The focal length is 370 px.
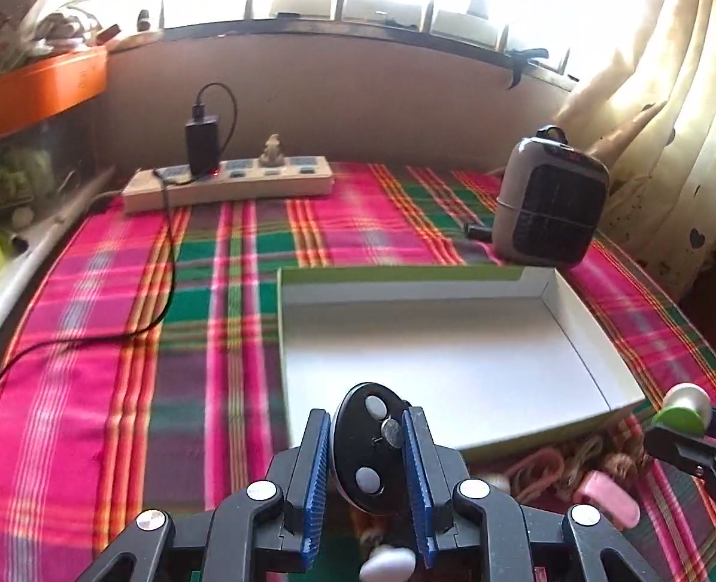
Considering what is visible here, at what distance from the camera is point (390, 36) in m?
0.47

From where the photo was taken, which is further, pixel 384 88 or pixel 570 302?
pixel 384 88

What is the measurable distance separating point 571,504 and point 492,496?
6.37 inches

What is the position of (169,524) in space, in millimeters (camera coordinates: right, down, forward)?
(-39, 46, 57)

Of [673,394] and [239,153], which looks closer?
[673,394]

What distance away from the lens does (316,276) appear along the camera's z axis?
0.26m

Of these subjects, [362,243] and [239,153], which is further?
[239,153]

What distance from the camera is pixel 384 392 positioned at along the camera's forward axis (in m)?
0.12

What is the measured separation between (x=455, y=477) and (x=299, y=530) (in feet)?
0.12

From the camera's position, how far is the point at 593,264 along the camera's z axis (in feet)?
1.31

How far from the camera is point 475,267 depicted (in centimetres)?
27.9

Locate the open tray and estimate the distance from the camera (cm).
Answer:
(439, 349), 25.2 cm

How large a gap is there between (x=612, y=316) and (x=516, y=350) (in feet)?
0.52

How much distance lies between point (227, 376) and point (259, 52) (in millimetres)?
478

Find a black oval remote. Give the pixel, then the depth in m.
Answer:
[367, 447], 0.105 m

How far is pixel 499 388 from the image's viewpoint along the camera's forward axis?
0.757 ft

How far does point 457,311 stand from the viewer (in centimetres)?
28.5

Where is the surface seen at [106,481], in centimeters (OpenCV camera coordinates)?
(-14.0, 10.0, 14.8)

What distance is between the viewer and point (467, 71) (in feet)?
1.66
